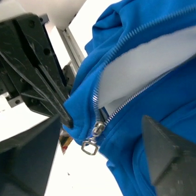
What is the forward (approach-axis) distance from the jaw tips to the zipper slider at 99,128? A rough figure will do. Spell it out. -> One centimetre
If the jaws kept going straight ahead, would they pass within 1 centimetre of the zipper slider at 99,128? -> No
